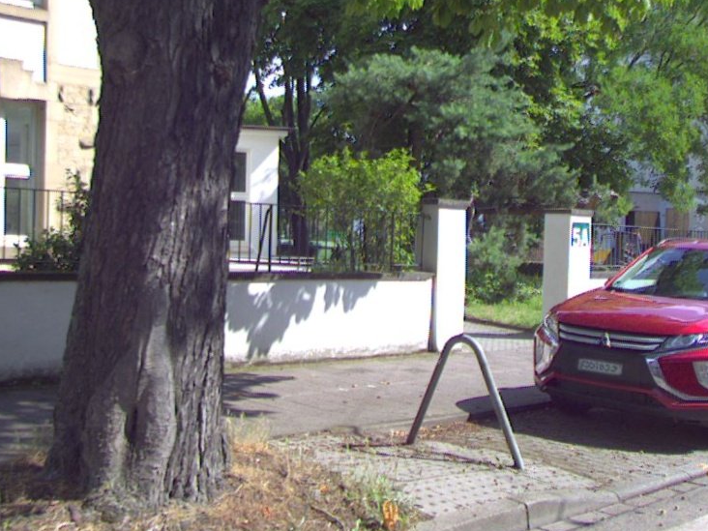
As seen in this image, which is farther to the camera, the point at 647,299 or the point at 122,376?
the point at 647,299

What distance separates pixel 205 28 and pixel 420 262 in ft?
27.2

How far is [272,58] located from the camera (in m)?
29.2

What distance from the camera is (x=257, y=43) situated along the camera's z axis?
516cm

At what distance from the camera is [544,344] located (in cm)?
871

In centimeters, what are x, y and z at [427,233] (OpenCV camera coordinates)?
(94, -41, 1269)

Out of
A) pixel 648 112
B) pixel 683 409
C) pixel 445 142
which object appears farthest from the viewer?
pixel 648 112

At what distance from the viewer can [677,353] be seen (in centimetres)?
763

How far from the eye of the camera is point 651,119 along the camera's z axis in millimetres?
31947

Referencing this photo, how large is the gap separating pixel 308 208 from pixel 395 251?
4.57ft

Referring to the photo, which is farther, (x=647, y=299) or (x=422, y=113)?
(x=422, y=113)

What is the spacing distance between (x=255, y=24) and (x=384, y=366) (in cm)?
638

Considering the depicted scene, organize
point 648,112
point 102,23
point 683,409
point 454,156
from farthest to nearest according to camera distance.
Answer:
point 648,112 > point 454,156 > point 683,409 > point 102,23

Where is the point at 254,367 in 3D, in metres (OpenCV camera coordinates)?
(-1.08, 1.05, 10.31)

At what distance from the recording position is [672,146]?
2878cm

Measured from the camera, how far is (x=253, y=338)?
10.5 metres

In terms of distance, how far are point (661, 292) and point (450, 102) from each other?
13216 mm

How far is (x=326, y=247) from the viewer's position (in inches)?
447

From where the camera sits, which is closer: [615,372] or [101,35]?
[101,35]

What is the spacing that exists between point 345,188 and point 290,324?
7.03 feet

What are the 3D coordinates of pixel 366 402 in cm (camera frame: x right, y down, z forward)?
(10, 118, 858)

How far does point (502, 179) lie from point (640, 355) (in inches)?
523

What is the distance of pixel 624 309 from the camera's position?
817cm
